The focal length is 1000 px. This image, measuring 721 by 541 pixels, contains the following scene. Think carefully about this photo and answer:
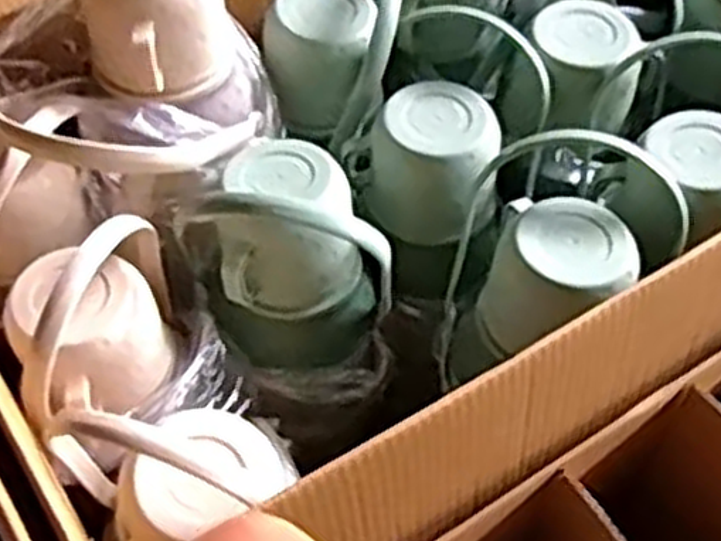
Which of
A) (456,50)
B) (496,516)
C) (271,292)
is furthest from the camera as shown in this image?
(456,50)

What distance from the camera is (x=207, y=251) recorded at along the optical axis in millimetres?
792

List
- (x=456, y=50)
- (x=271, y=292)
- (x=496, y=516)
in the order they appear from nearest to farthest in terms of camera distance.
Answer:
(x=496, y=516) < (x=271, y=292) < (x=456, y=50)

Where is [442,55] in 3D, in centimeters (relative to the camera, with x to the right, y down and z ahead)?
(7.0, -17.7, 88.4)

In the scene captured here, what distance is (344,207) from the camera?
70.2 cm

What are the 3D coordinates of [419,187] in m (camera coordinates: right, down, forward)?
(0.044, -0.058, 0.751)

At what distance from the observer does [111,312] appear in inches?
25.20

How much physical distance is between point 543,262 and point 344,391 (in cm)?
20.7

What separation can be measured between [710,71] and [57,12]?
507 millimetres

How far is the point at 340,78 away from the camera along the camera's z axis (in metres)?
0.81

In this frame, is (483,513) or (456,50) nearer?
(483,513)

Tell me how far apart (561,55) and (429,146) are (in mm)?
141

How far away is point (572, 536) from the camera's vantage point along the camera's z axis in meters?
0.74

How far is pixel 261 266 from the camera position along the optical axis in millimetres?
701

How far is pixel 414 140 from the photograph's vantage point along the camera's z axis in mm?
731

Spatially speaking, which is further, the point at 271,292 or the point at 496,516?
the point at 271,292

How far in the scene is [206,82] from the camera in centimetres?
74.9

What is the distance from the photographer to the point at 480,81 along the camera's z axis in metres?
0.89

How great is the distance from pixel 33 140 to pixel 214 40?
0.15 m

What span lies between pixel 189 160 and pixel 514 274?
9.04 inches

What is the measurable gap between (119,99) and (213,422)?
0.26m

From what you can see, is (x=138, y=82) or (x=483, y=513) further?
(x=138, y=82)

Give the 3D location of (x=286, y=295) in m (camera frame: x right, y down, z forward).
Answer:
(-0.053, 0.019, 0.724)
